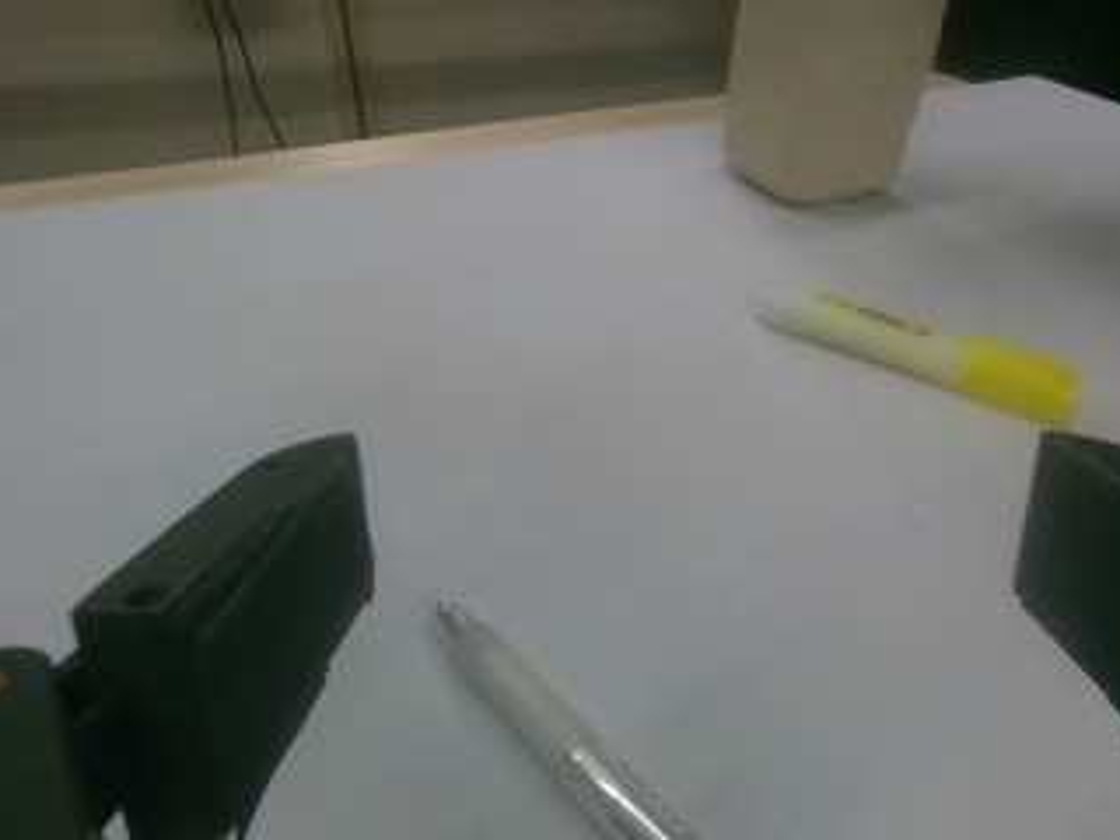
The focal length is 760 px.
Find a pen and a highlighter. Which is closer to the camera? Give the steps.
Pen: at (561, 740), depth ≈ 16.8 cm
Highlighter: at (999, 372), depth ≈ 27.2 cm
Depths: 16.8 < 27.2
Answer: pen
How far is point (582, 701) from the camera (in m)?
0.180
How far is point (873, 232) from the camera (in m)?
0.382
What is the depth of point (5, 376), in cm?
25.9
